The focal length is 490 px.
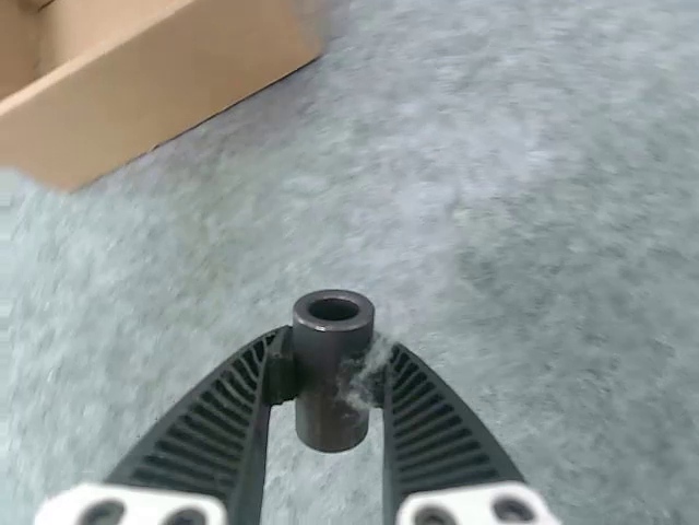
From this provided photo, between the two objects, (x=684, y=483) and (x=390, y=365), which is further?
(x=684, y=483)

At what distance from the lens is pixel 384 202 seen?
0.241 m

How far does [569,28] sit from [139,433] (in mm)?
286

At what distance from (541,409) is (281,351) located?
4.85 inches

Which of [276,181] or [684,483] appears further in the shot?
[276,181]

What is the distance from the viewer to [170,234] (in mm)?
270

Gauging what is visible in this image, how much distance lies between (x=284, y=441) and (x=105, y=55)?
0.198 meters

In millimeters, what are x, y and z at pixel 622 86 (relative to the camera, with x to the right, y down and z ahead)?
(119, -80, 225)

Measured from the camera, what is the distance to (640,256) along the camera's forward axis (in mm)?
201

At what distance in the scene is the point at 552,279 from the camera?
0.208 meters

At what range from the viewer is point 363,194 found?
0.245 metres

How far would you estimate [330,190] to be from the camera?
0.251 m

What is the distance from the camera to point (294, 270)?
0.243 metres

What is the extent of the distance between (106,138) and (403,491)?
10.61 inches

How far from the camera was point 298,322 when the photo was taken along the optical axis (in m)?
0.115

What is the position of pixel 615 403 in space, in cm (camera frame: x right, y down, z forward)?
(9.7, 5.3, 18.7)

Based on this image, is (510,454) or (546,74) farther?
(546,74)

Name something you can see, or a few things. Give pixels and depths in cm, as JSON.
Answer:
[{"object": "dark sleeve", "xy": [331, 384], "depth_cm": 11.7}]
